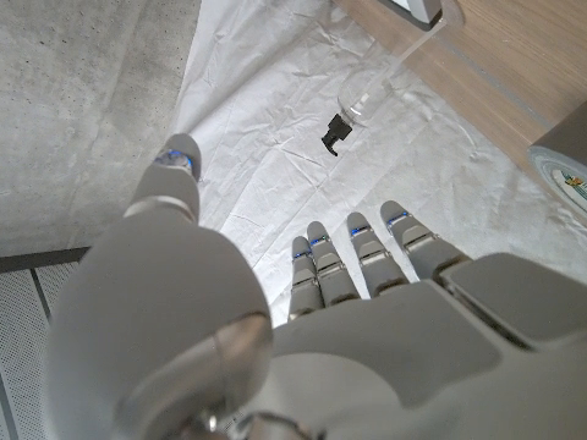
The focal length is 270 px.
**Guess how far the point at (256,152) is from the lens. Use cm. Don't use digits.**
Ninety centimetres.

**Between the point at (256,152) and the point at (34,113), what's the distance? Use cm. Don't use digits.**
Seventy-eight centimetres.

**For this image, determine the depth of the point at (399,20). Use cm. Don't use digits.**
Forty-eight centimetres.

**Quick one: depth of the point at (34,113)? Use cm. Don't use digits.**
Ninety centimetres.

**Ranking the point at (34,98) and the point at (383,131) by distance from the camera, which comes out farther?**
The point at (34,98).

